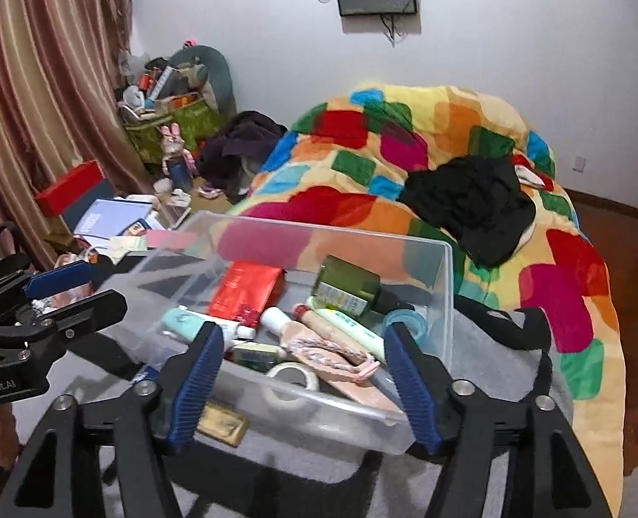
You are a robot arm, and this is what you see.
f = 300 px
please estimate depth for pixel x=208, y=215
(in meters) Return JSON.
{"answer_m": 0.309}
Work out how far pixel x=515, y=47 is from the camera's viewpoint. (in meters) Return JSON.
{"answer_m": 1.020}
Which of pixel x=449, y=78 and pixel x=78, y=320 is at the front, depth-wise? Return JSON.
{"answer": "pixel x=78, y=320"}
